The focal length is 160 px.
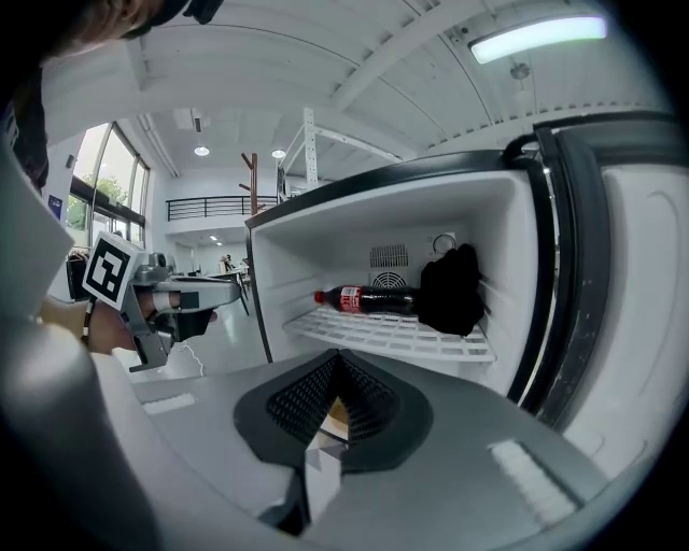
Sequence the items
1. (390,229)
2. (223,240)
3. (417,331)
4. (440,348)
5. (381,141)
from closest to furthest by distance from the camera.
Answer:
(440,348) < (417,331) < (390,229) < (381,141) < (223,240)

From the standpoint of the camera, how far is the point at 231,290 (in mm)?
180

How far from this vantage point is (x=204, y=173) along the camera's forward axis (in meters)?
4.332

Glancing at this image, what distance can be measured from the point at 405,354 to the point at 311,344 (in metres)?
0.258

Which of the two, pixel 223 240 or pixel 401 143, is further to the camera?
pixel 223 240

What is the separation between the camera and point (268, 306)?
291 millimetres

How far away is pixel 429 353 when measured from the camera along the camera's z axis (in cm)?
18.4

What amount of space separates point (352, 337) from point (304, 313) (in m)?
0.153

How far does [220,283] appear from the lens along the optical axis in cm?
17.2

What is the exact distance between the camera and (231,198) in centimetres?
515.6

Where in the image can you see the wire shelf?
(393, 334)

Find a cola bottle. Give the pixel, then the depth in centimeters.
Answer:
(366,299), 32.3 centimeters

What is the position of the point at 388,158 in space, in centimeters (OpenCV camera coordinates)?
(33.7, -84.0, 105.5)

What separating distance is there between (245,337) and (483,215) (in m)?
2.219

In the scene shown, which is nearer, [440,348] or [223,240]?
[440,348]

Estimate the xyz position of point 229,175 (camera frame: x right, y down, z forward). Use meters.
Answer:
(-4.211, -3.527, 4.818)

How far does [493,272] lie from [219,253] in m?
7.127

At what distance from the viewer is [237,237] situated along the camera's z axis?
18.222 feet

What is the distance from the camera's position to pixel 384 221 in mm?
267
